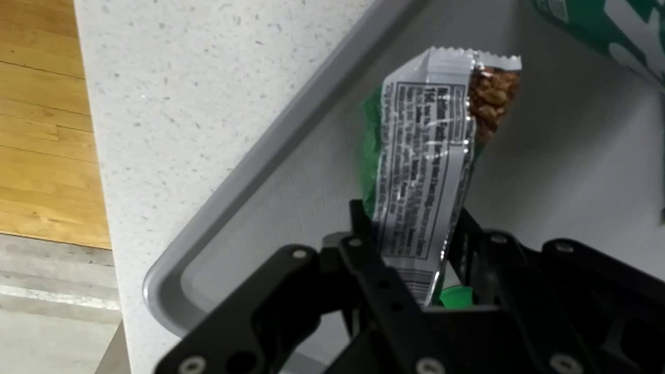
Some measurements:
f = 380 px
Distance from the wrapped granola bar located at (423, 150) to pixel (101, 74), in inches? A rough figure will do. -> approx 6 inches
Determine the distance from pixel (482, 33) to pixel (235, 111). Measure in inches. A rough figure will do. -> About 5 inches.
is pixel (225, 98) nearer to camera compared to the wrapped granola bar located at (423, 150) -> No
